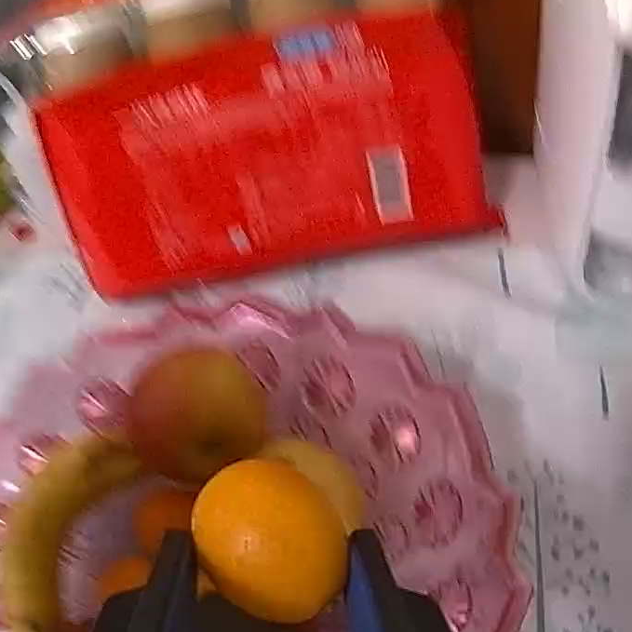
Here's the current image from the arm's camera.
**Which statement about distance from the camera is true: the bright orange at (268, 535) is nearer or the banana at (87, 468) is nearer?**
The bright orange is nearer.

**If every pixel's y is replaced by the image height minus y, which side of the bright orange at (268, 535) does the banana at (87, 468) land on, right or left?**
Left.

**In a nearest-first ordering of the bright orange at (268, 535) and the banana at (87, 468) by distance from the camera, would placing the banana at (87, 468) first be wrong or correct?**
Wrong.

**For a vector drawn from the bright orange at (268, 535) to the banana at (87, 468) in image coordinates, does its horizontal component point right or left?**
Left.

